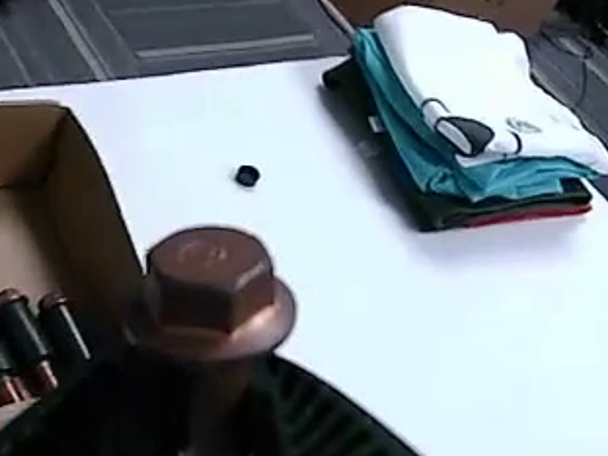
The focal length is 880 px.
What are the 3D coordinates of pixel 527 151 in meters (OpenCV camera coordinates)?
(0.153, -0.053, 0.615)

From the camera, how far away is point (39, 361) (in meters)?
0.434

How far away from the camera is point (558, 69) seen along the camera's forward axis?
2.478 m

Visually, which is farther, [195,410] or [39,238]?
[39,238]

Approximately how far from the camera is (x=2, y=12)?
6.162 ft

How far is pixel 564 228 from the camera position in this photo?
2.254 ft

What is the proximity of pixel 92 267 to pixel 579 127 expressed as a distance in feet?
1.233

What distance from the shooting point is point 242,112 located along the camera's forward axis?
65.1cm

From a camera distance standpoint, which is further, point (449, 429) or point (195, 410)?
point (449, 429)

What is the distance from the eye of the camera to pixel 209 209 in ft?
1.867

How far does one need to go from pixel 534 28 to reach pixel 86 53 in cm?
126.6

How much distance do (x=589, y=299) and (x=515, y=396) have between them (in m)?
0.127

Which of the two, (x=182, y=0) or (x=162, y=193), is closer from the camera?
(x=162, y=193)

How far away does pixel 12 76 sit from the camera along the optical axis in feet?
5.718

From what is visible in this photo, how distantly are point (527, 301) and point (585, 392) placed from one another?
0.073m

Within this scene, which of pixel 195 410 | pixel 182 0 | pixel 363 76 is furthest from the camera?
pixel 182 0

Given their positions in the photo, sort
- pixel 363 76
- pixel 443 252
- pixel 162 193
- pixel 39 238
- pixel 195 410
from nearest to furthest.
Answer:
1. pixel 195 410
2. pixel 39 238
3. pixel 162 193
4. pixel 443 252
5. pixel 363 76

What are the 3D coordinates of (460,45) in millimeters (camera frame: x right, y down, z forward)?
(121, -142, 690)

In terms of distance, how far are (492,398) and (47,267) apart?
27.4 centimetres

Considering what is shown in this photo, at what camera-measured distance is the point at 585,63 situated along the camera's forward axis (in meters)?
2.560

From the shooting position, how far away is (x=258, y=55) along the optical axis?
6.895ft

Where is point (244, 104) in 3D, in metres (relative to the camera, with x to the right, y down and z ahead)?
(-0.045, -0.093, 0.659)

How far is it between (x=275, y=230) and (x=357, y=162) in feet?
0.365
